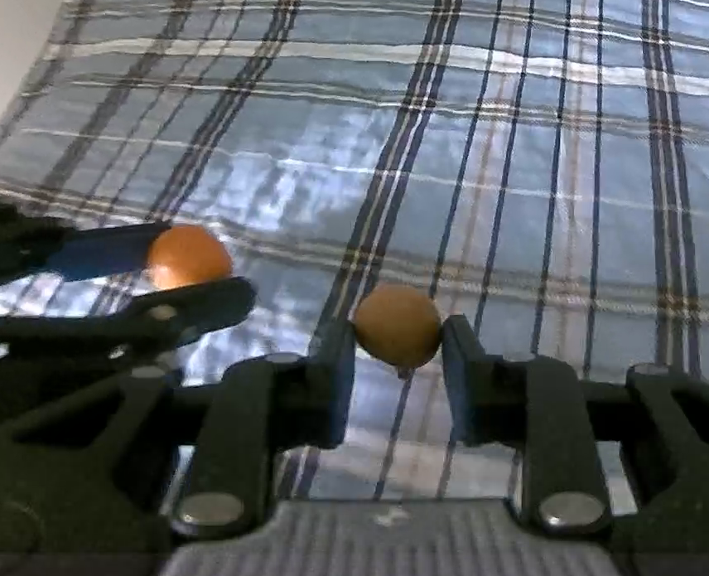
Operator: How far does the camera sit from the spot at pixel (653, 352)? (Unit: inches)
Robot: 8 in, roughly.
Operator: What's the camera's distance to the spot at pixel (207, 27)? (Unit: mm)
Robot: I'd say 388 mm.
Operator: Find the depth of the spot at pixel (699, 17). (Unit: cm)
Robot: Roughly 30 cm from the viewpoint.
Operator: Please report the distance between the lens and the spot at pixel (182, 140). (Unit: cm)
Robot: I'd estimate 32 cm.
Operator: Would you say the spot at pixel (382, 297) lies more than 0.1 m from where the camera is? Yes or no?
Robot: yes
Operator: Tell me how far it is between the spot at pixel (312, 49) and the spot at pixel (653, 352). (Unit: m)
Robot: Approximately 0.26 m.
